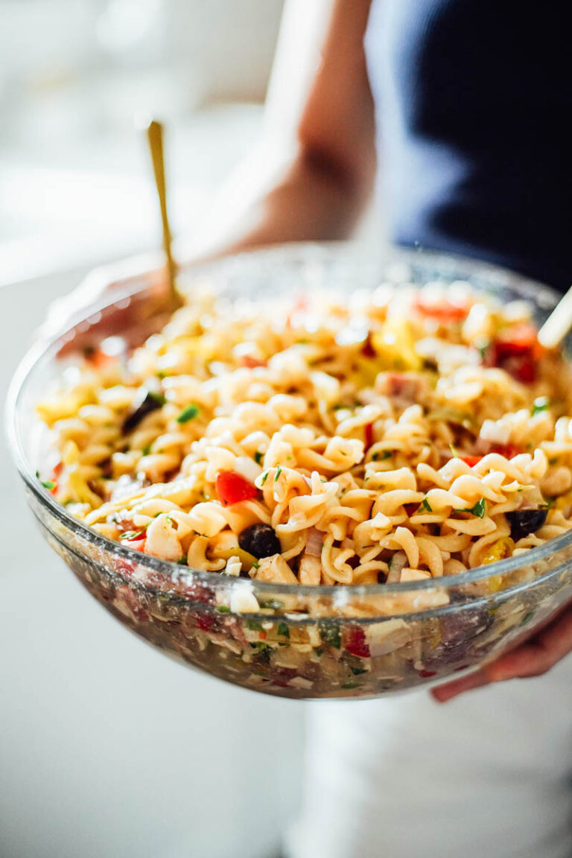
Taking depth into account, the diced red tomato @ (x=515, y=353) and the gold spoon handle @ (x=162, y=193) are 21.0 cm apart.
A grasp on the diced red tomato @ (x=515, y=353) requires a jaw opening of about 2.9 cm.
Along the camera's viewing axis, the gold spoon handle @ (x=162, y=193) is 63.9 cm out.
